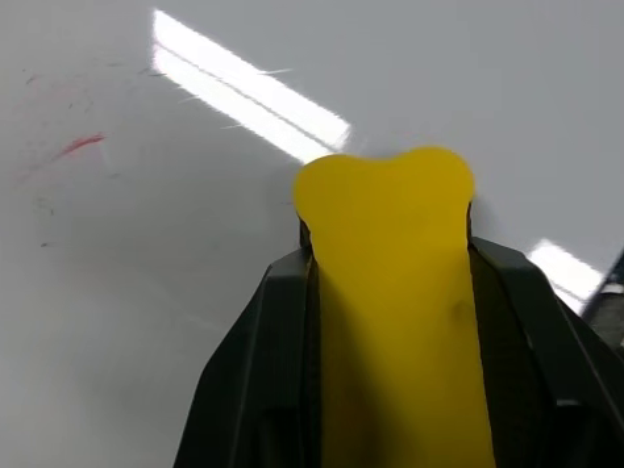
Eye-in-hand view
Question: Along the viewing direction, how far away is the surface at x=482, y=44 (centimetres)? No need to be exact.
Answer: 12 cm or so.

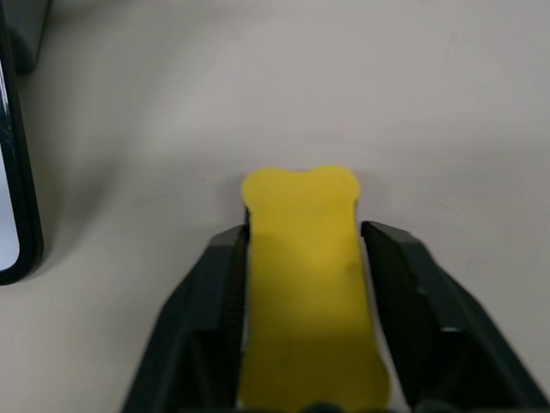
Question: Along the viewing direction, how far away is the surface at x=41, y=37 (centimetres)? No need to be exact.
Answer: 13 cm or so.

